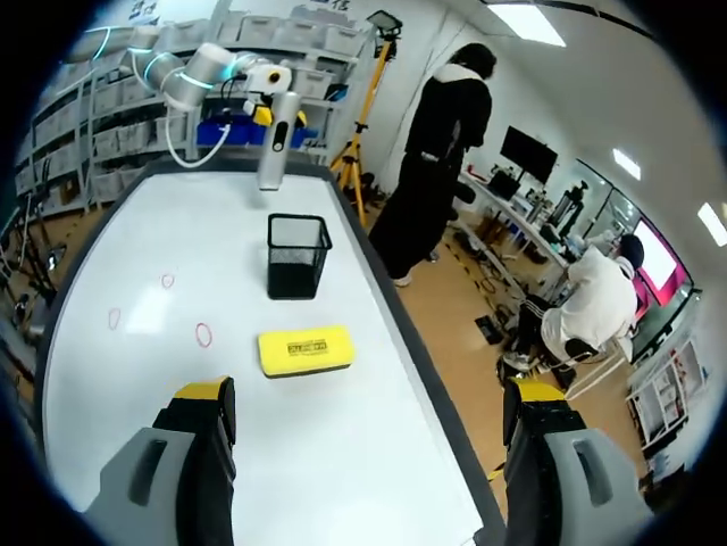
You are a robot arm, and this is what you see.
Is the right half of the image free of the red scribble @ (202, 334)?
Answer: yes
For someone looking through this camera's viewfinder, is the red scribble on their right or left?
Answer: left
